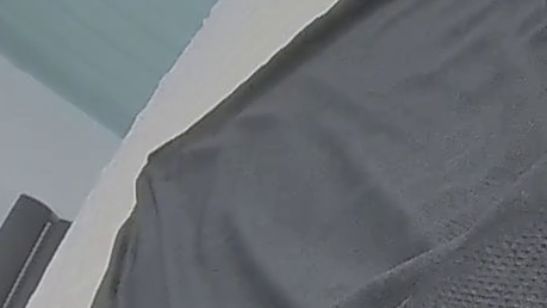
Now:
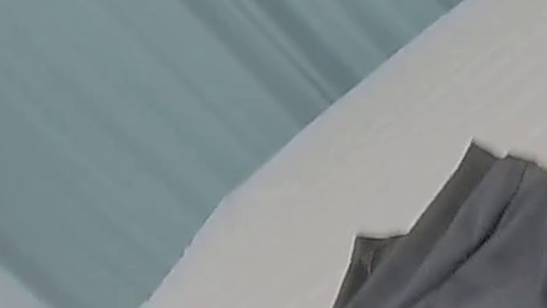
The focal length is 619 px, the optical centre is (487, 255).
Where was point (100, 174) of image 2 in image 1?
out of view
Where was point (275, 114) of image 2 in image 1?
out of view
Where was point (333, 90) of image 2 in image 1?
out of view
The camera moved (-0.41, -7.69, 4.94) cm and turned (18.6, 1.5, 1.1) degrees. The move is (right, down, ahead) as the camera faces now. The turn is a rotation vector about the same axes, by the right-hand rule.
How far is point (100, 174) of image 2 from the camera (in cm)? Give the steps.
Same point in image 1: out of view, so can't triangulate
Depth ≈ 194.4 cm
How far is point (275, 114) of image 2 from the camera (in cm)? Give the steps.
Same point in image 1: out of view, so can't triangulate
Depth ≈ 178.7 cm
